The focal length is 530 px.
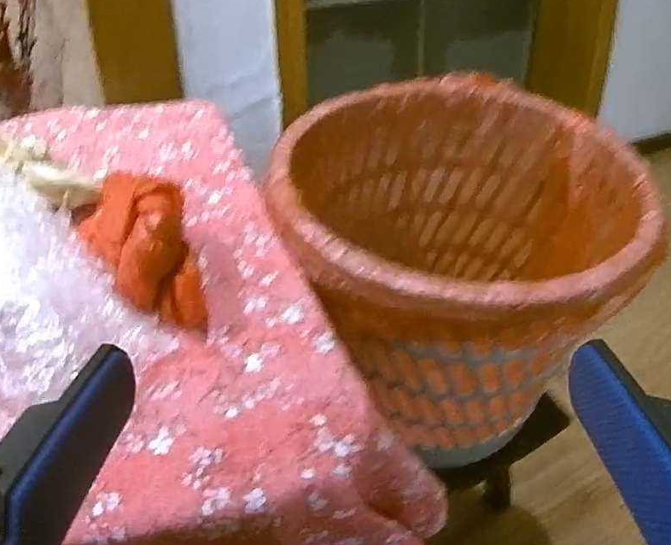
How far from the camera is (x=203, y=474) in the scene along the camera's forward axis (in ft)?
0.648

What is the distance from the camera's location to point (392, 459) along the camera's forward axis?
0.228 m

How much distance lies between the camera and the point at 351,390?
0.757ft

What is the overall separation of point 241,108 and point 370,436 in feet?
3.083

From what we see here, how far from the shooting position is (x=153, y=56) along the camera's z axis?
88.7 cm

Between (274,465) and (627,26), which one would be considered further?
(627,26)

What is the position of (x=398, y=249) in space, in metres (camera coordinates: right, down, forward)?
(0.064, -0.024, 0.533)

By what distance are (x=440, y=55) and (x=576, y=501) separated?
4.159 feet

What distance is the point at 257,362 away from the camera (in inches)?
9.42

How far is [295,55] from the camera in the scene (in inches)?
39.23

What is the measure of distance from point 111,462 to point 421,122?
38.2cm

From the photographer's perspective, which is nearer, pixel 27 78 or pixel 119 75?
pixel 27 78

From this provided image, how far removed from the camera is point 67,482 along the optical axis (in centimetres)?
7.9

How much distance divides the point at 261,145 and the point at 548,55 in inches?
40.32

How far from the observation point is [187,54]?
3.015ft

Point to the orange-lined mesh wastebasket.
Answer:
[470,282]

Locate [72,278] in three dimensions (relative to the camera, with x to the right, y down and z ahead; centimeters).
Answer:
(-13.3, 0.6, 24.3)

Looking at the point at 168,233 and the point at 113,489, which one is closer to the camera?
the point at 113,489
